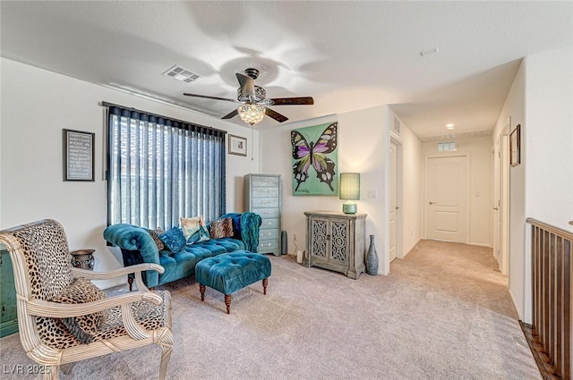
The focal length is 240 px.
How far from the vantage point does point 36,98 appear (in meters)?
2.48

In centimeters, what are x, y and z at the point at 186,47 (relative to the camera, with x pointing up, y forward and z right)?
(126, 211, -88)

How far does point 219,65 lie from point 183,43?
1.37ft

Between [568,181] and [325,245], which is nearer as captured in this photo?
[568,181]

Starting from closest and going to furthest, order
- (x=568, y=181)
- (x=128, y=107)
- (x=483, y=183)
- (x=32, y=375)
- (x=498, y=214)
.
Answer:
1. (x=32, y=375)
2. (x=568, y=181)
3. (x=128, y=107)
4. (x=498, y=214)
5. (x=483, y=183)

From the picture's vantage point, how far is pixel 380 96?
10.4 feet

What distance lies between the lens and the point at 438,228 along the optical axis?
5879 millimetres

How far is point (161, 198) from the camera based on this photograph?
3.40m

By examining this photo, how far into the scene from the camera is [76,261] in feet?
8.15

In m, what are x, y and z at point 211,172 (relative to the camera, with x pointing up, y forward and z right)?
(0.31, 4.06, -1.28)

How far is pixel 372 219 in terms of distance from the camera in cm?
362

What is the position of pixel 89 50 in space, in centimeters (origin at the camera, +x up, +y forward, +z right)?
(127, 216, -180)

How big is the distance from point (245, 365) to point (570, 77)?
3.56 metres

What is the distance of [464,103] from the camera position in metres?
3.31

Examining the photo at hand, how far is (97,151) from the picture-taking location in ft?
9.48

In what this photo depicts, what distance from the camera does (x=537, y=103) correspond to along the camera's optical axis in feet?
7.07

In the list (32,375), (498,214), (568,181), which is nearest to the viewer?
(32,375)

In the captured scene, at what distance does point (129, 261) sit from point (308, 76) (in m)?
2.87

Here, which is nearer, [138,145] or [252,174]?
[138,145]

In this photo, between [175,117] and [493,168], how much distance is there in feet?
19.5

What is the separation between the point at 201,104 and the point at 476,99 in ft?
12.6

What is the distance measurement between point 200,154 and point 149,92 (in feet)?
3.67

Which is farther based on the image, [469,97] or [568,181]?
[469,97]
